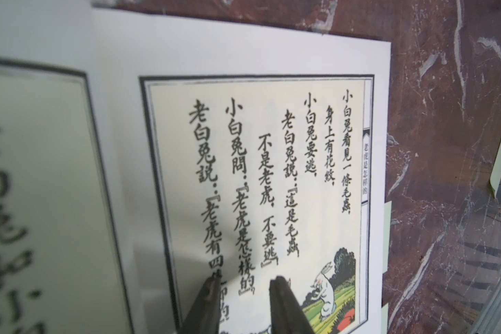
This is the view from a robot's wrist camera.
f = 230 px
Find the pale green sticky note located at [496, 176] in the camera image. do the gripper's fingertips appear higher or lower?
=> lower
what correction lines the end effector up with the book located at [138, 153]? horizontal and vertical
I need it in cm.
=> left 3.5 centimetres, then up 5.4 centimetres
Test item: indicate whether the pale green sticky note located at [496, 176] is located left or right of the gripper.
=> right
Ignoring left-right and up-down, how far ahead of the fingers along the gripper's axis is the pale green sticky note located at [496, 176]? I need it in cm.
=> around 21.5 centimetres
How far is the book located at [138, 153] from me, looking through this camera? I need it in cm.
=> around 7.6 centimetres
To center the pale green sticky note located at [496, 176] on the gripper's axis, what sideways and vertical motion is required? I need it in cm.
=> right 35.7 centimetres, then down 8.5 centimetres
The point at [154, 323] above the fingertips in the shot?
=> no
